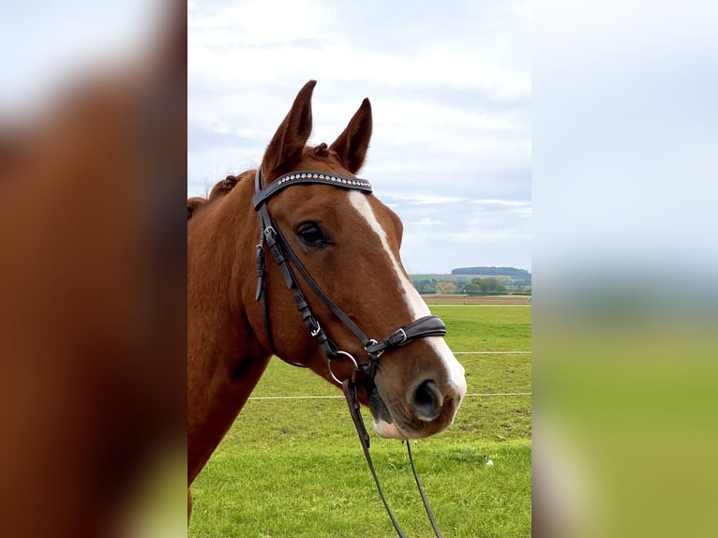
### what is distance of the crystal studded browband near column 308, row 179 to the camera
Report lengths in m. Answer in a sentence.
Seen from the camera, the crystal studded browband near column 308, row 179 lies at a depth of 1.47 metres.

